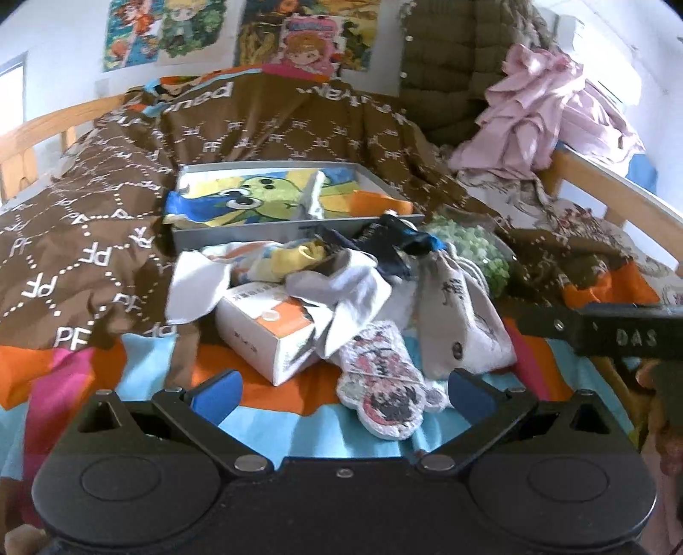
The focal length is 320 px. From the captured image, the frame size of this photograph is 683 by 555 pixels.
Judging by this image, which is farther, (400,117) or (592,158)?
(400,117)

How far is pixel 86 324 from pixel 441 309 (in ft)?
1.03

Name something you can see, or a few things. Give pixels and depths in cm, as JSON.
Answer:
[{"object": "white cloth", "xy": [346, 293], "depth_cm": 25.8}, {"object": "dark blue garment", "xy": [392, 247], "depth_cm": 28.5}, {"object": "orange-and-white box", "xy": [264, 332], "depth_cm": 21.6}, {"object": "brown quilt", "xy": [85, 239], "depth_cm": 24.5}, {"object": "yellow sock", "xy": [298, 257], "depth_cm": 26.1}, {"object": "beige drawstring pouch", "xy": [462, 316], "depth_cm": 25.5}]

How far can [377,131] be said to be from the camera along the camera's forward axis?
2.214 ft

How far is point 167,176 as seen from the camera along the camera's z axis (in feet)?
1.55

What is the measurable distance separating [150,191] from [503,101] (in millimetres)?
784

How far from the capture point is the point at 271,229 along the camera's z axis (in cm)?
37.8

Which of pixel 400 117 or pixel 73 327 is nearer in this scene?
pixel 73 327

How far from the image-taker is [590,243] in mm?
347

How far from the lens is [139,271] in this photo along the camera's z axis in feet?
0.95

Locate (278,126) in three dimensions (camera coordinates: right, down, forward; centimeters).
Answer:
(-14.8, -37.2, 62.8)

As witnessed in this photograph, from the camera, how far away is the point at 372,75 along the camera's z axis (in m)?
1.06

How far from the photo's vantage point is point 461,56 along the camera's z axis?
2.303ft

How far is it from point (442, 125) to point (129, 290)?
896 millimetres

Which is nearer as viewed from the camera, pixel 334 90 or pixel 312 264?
pixel 312 264

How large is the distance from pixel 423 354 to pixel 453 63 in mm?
915

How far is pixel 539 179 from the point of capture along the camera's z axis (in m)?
0.59

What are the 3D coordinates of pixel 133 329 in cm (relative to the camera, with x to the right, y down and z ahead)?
(-17.7, 2.9, 22.3)
